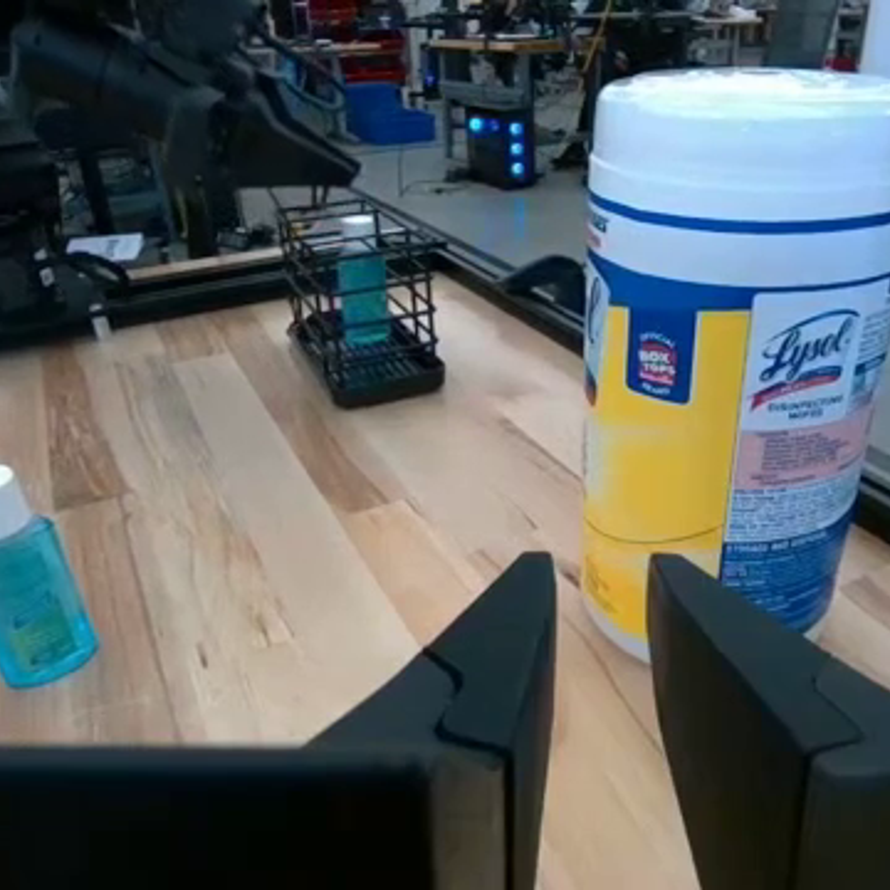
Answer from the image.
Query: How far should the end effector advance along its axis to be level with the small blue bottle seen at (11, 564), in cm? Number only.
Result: 16.3
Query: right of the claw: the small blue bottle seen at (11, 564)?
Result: Nope
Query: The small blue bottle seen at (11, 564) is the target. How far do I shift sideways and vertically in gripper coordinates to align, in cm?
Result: left by 20.2, then down by 8.9
